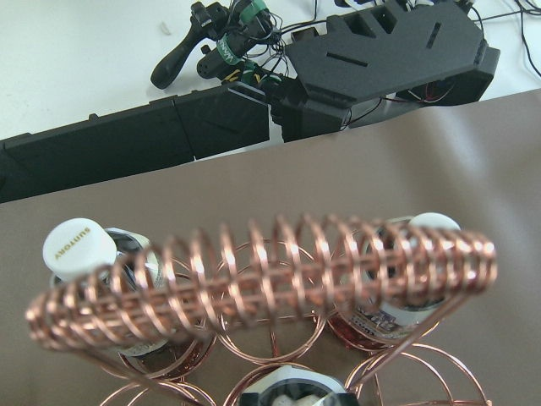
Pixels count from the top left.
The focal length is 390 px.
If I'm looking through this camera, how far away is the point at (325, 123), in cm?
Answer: It's about 46.9 centimetres away.
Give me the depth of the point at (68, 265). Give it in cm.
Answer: Maybe 18.9 centimetres.
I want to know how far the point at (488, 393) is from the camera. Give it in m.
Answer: Around 0.352 metres.
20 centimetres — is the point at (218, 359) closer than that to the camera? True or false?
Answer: false
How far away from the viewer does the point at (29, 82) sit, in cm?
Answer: I'd estimate 65.8 centimetres.
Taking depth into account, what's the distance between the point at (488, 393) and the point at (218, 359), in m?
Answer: Just about 0.247 metres.
